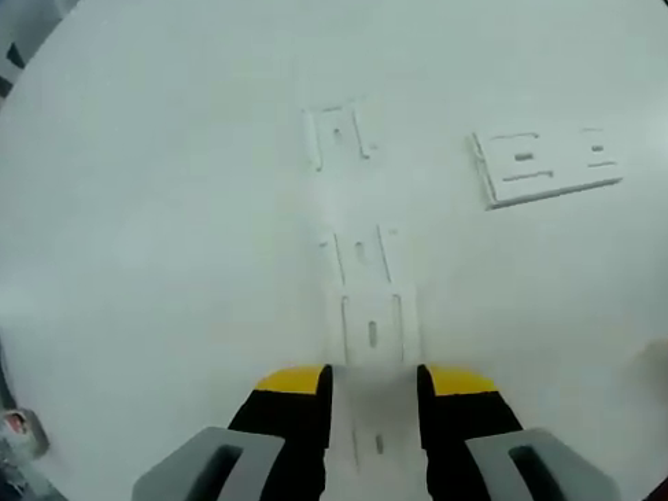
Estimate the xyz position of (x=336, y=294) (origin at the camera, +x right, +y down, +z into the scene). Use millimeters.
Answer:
(1, 18, 120)

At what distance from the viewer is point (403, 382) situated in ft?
0.366

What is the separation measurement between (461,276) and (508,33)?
161 millimetres

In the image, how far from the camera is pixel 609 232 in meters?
0.100

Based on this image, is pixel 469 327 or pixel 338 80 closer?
pixel 469 327

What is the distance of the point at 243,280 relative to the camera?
129 mm

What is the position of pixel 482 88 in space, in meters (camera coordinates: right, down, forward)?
(0.074, -0.085, 0.120)

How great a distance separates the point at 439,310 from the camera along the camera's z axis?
112 millimetres

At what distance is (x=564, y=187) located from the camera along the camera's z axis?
0.106 m

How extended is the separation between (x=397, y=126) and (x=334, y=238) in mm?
59

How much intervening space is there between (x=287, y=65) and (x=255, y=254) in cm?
10.7

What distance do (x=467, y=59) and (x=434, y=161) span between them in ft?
0.237

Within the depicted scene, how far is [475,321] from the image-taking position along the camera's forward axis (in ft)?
0.358

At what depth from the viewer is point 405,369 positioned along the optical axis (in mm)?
112

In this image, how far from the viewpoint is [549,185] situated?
108 millimetres

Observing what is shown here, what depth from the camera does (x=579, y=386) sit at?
95mm

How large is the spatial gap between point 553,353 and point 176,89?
0.267m

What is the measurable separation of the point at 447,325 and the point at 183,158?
0.161 m

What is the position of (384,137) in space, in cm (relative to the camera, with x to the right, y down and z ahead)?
(2.2, -5.1, 12.4)

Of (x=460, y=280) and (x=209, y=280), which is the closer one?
(x=460, y=280)
